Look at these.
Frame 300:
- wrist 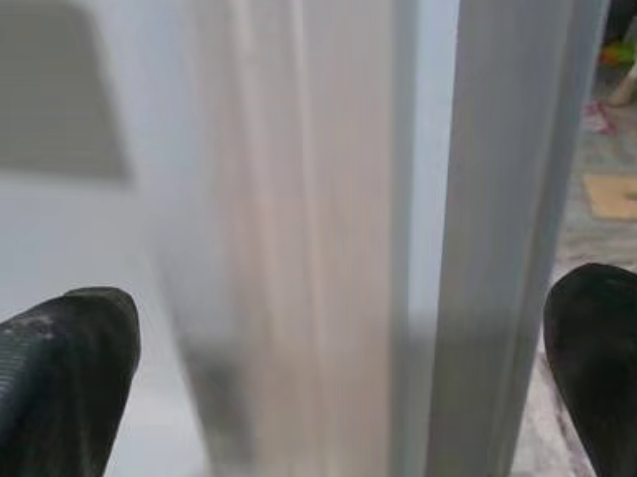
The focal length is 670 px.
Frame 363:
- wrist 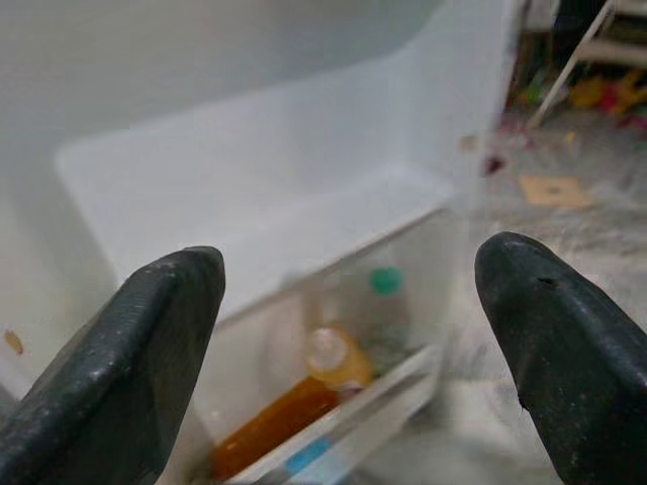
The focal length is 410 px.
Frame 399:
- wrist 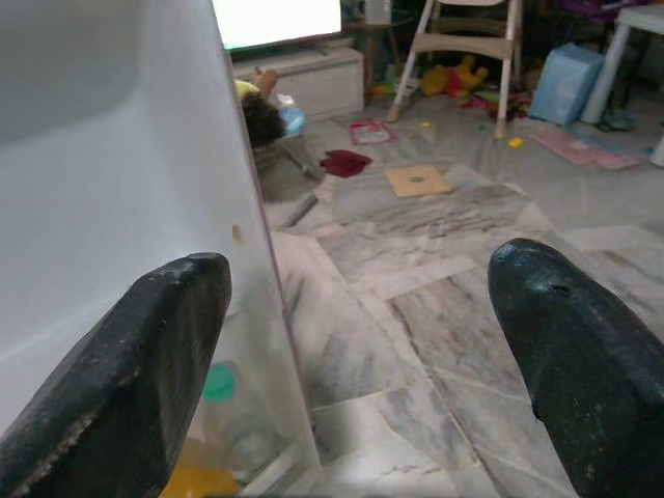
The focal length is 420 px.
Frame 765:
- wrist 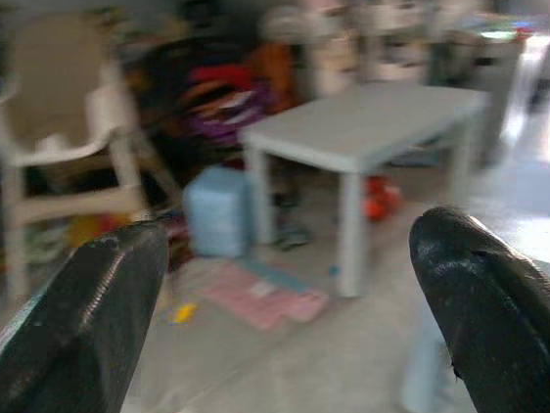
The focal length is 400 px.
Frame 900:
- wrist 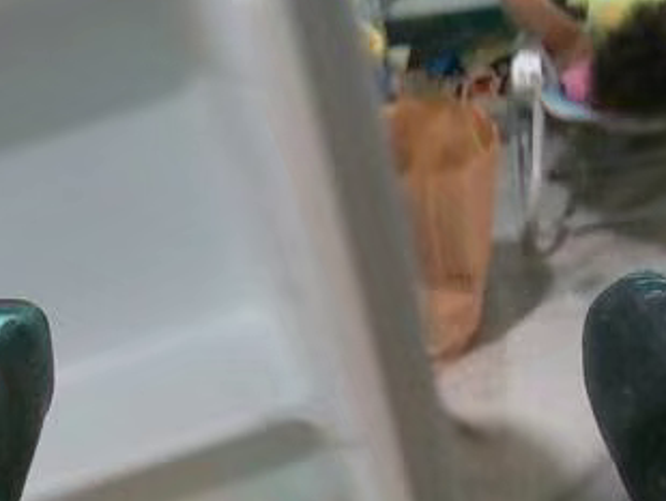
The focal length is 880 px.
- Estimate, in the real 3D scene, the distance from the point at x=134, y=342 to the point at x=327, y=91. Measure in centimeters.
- 14.2 cm.
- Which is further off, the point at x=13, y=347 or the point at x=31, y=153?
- The point at x=31, y=153.
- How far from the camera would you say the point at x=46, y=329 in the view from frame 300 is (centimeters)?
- 7.3 cm.
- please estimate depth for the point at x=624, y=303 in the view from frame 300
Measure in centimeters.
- 8.6 cm.
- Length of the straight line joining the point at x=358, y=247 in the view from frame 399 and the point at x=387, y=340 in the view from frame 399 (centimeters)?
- 36.5 cm.
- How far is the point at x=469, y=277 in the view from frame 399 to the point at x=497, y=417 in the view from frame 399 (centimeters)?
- 41.2 cm.
